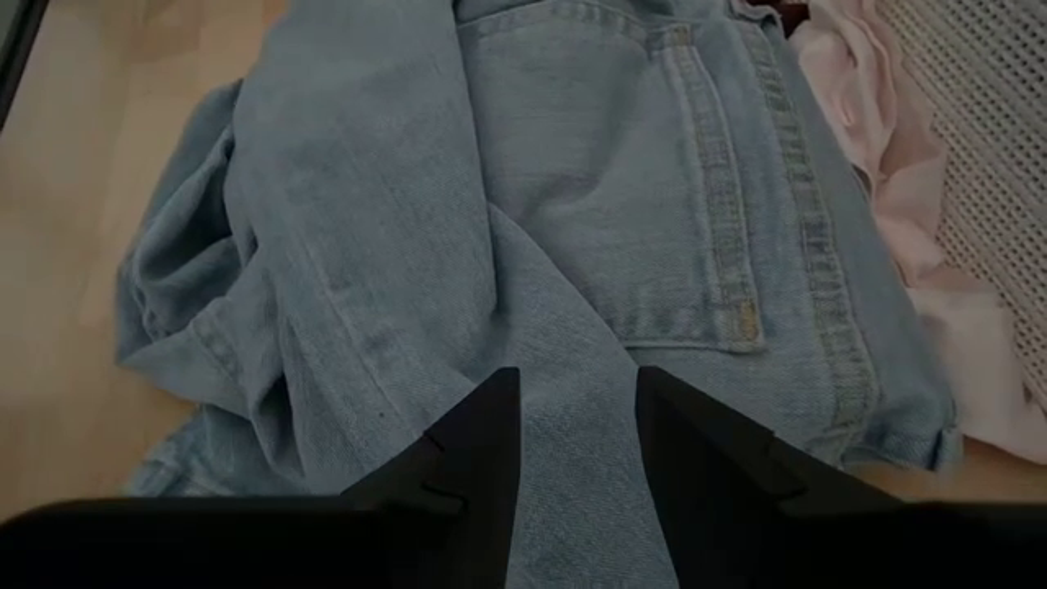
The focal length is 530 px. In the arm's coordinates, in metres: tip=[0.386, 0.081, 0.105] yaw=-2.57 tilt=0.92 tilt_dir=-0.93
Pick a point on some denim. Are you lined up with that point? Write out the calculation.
Denim: at (493, 185)
Going straight down, the gripper lands at: (578, 444)
Gap right in the picture ~ -0.026 m
Gap up in the picture ~ 0.094 m
Picture right, in the arm's axes = (cos(yaw), sin(yaw)) = (cos(-2.57), sin(-2.57)) = (-0.841, -0.541)
Picture up, in the arm's axes = (-sin(yaw), cos(yaw)) = (0.541, -0.841)
Move = gap right * picture right + gap up * picture up = -0.026 * (-0.841, -0.541) + 0.094 * (0.541, -0.841) = (0.073, -0.065) m
New position = tip + move = (0.386, 0.081) + (0.073, -0.065) = (0.459, 0.016) m
Length of the move = sqrt(0.073**2 + (-0.065)**2) = 0.098 m
Lined up (within 0.02 m)? 0.098 >= 0.02, so no
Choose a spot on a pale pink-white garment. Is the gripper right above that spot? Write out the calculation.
Pale pink-white garment: at (871, 97)
Going straight down, the gripper lands at: (578, 444)
Gap right in the picture ~ 0.121 m
Gap up in the picture ~ 0.133 m
Picture right, in the arm's axes = (cos(yaw), sin(yaw)) = (cos(-2.57), sin(-2.57)) = (-0.841, -0.541)
Picture up, in the arm's axes = (-sin(yaw), cos(yaw)) = (0.541, -0.841)
Move = gap right * picture right + gap up * picture up = 0.121 * (-0.841, -0.541) + 0.133 * (0.541, -0.841) = (-0.030, -0.177) m
New position = tip + move = (0.386, 0.081) + (-0.030, -0.177) = (0.356, -0.096) m
Length of the move = sqrt((-0.030)**2 + (-0.177)**2) = 0.180 m
Lined up (within 0.02 m)? 0.180 >= 0.02, so no
